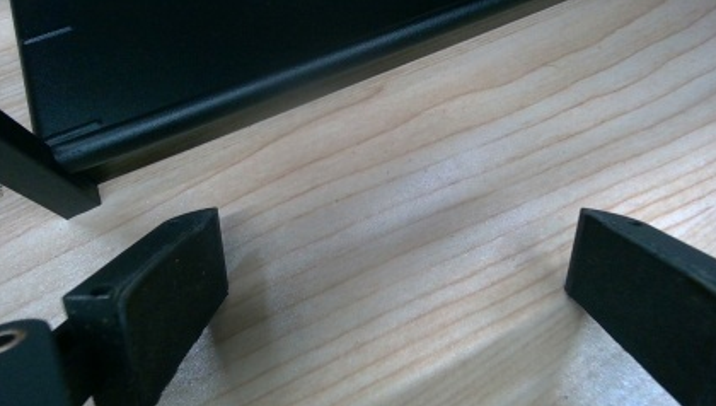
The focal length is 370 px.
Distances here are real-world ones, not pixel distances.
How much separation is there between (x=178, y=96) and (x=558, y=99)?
126 millimetres

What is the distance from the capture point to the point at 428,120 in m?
0.12

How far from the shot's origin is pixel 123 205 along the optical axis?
10.7 cm

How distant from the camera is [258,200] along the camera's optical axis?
0.11 metres

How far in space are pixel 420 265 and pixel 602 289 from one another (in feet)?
0.14

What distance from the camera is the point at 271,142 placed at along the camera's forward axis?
0.387 feet

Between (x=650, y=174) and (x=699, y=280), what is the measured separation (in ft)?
0.23

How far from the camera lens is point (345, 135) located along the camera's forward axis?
0.392 feet

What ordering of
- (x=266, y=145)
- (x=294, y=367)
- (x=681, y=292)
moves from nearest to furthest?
(x=681, y=292) < (x=294, y=367) < (x=266, y=145)

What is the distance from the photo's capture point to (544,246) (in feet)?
0.34

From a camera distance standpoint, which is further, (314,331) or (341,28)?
(341,28)

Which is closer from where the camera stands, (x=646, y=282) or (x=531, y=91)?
(x=646, y=282)

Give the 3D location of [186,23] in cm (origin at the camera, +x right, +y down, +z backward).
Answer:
(-6.1, -6.4, -13.0)

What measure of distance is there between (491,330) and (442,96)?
7.7 cm

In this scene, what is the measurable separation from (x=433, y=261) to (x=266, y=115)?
0.07 m

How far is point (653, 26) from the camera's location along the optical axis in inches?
5.65

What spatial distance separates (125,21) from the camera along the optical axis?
13.0 cm

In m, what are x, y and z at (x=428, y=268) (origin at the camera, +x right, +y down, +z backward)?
(0.019, 0.018, -0.101)

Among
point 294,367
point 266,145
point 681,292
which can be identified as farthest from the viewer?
point 266,145

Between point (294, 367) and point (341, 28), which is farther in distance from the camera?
point (341, 28)

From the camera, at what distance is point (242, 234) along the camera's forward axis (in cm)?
10.5

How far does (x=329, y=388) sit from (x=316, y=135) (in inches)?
2.89

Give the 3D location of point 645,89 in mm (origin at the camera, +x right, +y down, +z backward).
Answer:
(101, -40, -129)
